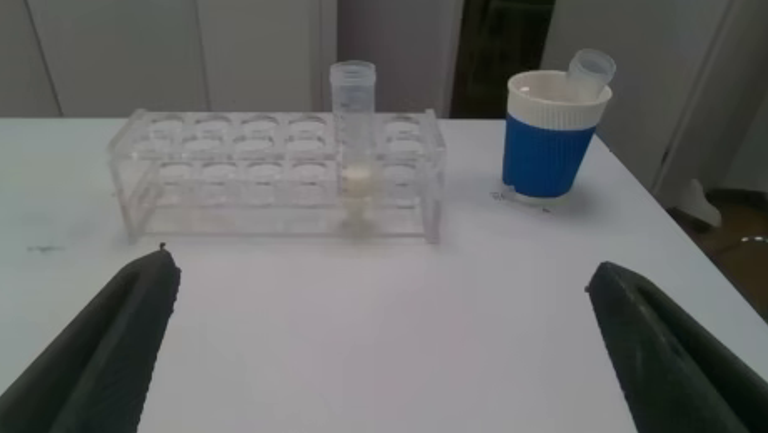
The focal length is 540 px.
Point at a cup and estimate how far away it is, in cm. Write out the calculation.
Location: (551, 119)
Endpoints: (553, 201), (561, 72)
Apparent span = √((561 - 553)² + (201 - 72)²) = 129 px
Physical span ≈ 10.4 cm
Depth = focal length · physical span / apparent span = 540 · 10.4 / 129 = 43.5 cm
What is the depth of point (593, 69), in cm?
40.6
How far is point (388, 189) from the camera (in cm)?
40.7
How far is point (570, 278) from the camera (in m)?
0.379
